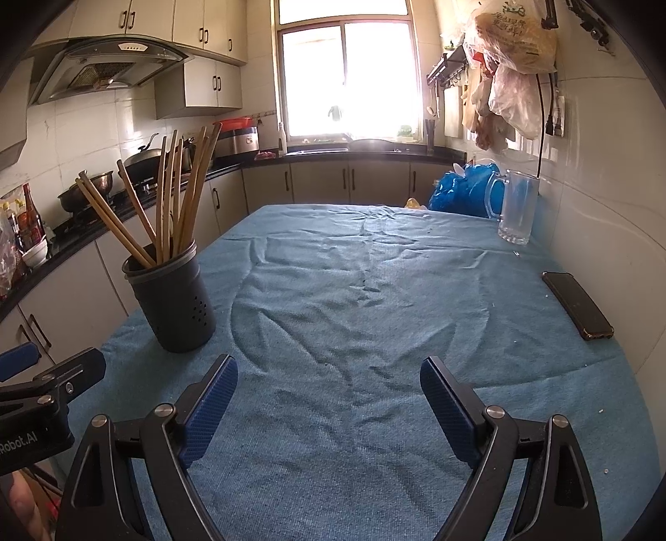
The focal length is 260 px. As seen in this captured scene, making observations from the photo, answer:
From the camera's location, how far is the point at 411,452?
0.147m

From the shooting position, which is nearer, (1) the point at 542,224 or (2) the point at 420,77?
(1) the point at 542,224

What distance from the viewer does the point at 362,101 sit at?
5.394ft

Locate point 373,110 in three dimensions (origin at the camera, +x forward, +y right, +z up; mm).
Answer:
(1669, 362, 1415)

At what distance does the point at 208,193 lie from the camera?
1.258 m

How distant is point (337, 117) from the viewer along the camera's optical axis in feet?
5.071

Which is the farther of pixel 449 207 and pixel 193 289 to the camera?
pixel 449 207

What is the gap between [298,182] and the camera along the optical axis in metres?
1.532

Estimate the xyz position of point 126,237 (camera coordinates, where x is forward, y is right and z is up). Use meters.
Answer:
(0.203, -0.212, 0.053)

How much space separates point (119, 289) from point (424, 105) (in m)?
2.186

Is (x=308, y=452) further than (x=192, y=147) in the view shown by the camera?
No

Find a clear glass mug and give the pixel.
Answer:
(516,208)

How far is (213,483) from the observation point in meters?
0.125

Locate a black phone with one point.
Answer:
(577, 304)

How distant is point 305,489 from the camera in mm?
128

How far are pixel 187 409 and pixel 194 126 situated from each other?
2.286m

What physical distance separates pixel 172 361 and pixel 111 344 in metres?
0.117

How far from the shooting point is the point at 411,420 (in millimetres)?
170

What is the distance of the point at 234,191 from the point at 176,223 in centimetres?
148.1
